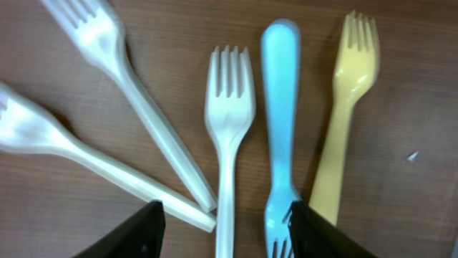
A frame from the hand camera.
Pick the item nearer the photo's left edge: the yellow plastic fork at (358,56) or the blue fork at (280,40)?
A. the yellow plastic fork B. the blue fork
B. the blue fork

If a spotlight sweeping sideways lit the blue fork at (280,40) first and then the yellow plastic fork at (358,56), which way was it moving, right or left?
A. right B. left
A. right

